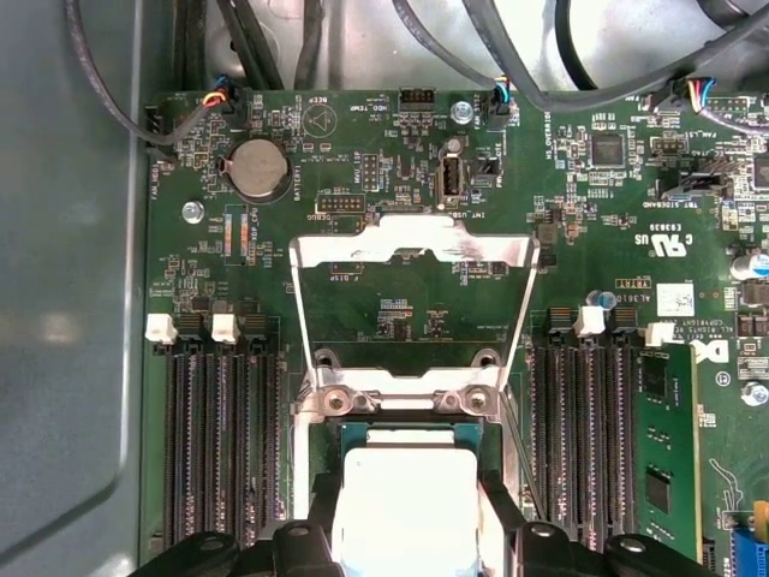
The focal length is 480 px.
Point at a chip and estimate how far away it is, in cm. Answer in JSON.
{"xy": [607, 147], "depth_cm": 16.8}
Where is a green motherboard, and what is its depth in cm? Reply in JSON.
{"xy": [639, 201], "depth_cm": 16.7}
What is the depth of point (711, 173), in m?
0.157
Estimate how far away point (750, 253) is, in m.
0.165
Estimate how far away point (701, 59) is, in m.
0.158
